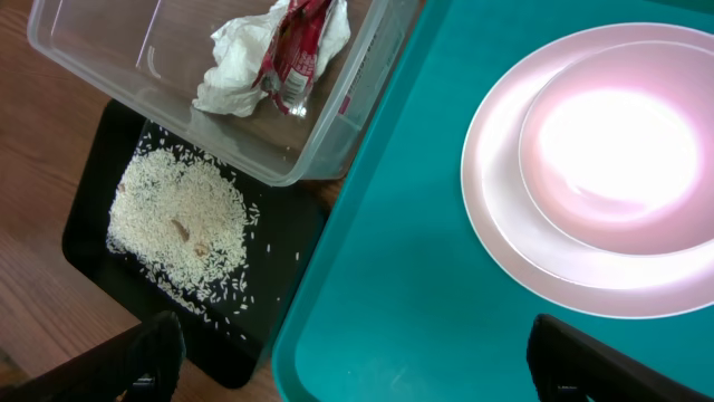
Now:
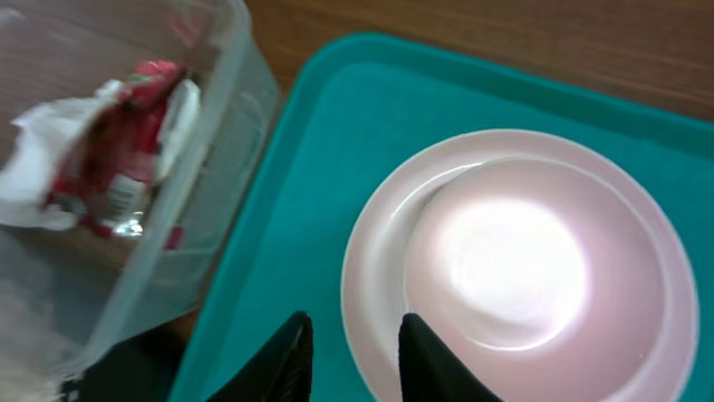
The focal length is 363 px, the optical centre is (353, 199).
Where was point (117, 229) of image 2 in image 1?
[292, 109]
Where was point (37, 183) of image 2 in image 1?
[241, 74]
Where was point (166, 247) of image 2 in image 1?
[340, 111]
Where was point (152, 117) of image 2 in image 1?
[312, 26]
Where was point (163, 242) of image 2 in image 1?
[340, 106]
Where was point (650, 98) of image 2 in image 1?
out of view
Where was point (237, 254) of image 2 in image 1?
[375, 136]
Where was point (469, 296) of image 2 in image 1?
[573, 177]
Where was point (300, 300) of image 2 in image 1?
[423, 176]
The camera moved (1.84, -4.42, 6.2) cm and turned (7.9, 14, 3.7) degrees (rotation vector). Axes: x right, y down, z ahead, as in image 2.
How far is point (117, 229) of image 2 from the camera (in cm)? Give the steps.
In image 1: (292, 109)
Lens distortion: small
Corrected for the turn = (292, 109) rotated by (-7.9, -14, -3.7) degrees = (193, 163)
Shift in x = 193 - 117 = 76 px
Pixels from centre = 193 - 353 = -160 px
Depth = (focal length * move right - pixels from centre * move ahead) / shift = (363 * 1.84 - (-160) * 6.2) / 76 = (667.92 - (-992)) / 76 = 1659.92 / 76 = 21.8 cm
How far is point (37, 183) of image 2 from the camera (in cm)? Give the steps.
In image 1: (241, 74)
Lens distortion: small
Corrected for the turn = (241, 74) rotated by (-7.9, -14, -3.7) degrees = (133, 128)
Shift in x = 133 - 37 = 96 px
Pixels from centre = 133 - 353 = -220 px
Depth = (focal length * move right - pixels from centre * move ahead) / shift = (363 * 1.84 - (-220) * 6.2) / 96 = (667.92 - (-1364)) / 96 = 2031.92 / 96 = 21.2 cm
